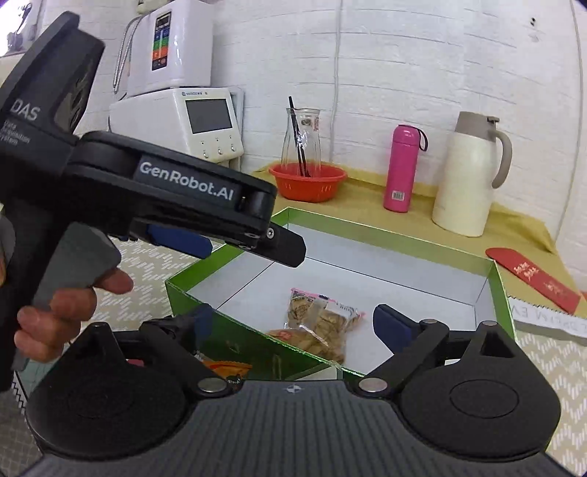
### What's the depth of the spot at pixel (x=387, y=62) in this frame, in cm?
~54.0 cm

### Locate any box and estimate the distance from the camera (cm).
(x=498, y=286), 22.6 cm

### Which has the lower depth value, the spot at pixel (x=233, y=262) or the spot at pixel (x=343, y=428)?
the spot at pixel (x=343, y=428)

